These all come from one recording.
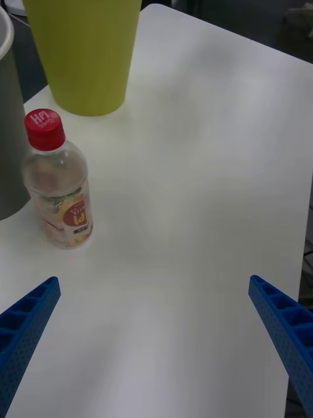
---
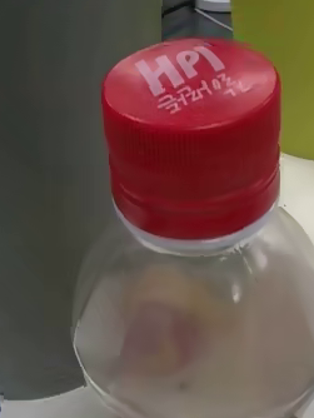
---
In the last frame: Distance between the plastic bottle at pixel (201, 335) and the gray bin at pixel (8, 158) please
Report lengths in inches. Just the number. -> 3.5
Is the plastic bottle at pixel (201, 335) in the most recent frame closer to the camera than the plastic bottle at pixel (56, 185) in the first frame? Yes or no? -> Yes
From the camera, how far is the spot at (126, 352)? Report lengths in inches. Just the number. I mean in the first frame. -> 12.6
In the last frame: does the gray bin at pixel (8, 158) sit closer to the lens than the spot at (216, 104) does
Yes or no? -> No
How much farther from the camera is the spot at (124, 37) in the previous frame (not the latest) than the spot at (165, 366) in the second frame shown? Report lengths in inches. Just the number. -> 12.7
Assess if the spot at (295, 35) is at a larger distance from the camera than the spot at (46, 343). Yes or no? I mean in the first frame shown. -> Yes
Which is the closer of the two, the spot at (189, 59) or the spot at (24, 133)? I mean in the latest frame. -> spot at (189, 59)
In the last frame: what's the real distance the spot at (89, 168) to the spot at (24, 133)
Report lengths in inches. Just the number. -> 1.2
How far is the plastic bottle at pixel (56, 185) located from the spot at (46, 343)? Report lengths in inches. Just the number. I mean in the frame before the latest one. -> 7.9
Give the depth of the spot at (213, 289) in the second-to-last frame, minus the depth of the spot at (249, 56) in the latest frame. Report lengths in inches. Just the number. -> 11.5
